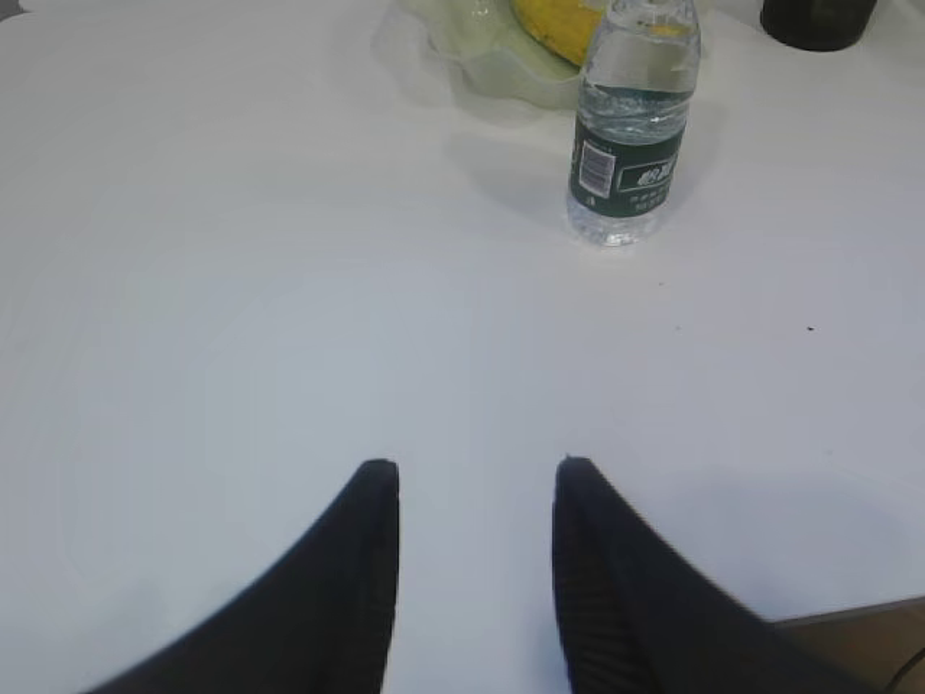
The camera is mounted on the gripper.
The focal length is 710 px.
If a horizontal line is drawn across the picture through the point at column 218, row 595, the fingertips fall above it.
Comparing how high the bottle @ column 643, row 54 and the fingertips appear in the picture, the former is higher.
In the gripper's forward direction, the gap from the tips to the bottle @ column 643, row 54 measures 26.5 cm.
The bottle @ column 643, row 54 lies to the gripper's right.
